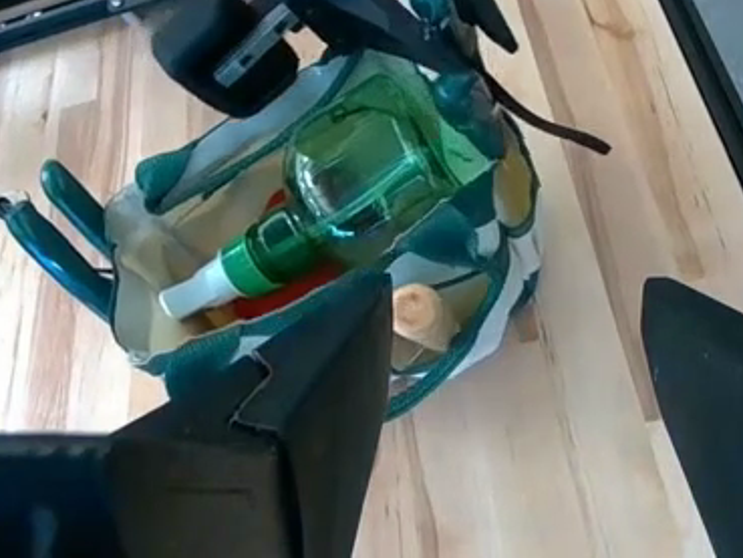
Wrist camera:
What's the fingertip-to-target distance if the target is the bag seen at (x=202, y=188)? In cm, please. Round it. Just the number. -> 22
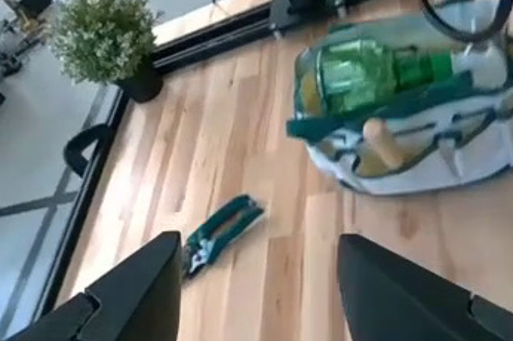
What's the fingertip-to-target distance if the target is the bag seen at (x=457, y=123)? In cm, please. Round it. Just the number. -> 34
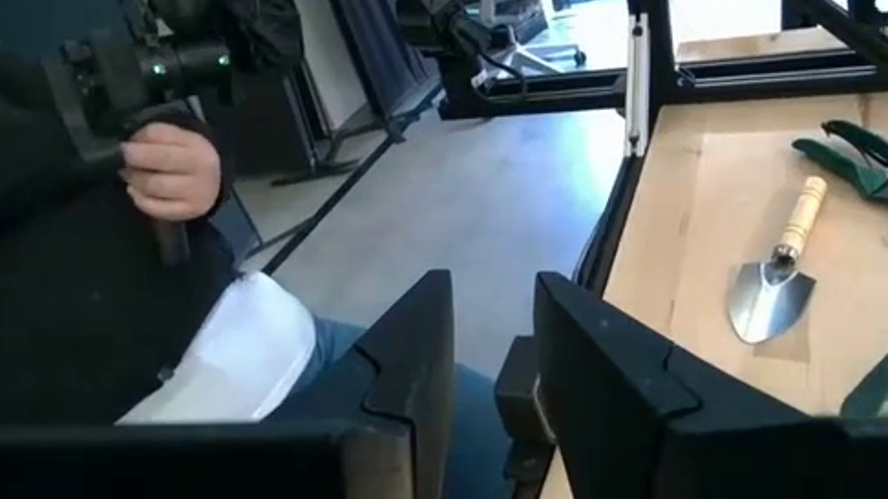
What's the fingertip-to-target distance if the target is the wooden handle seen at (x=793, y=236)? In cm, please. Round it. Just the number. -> 40
